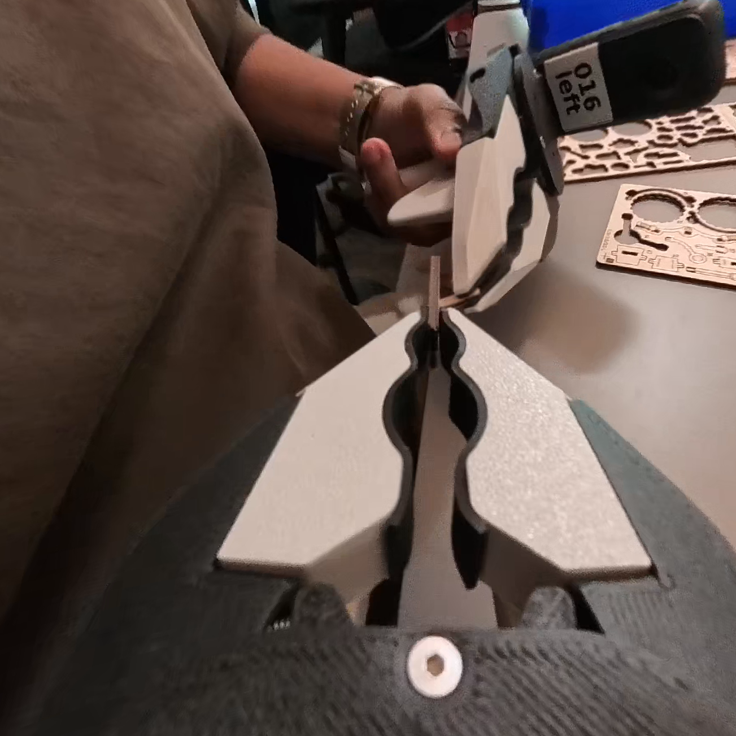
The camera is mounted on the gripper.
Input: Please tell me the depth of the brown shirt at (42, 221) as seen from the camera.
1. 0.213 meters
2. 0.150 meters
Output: 2
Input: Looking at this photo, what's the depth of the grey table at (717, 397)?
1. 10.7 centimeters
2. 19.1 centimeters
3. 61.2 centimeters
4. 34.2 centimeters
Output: 2
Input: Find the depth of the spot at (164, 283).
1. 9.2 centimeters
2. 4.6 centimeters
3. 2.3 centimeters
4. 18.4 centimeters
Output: 4
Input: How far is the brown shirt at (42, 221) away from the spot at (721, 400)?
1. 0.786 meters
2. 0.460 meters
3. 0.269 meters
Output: 3
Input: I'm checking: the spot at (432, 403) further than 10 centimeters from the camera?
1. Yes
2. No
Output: 1
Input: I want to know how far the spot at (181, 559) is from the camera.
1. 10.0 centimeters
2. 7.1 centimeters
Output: 2
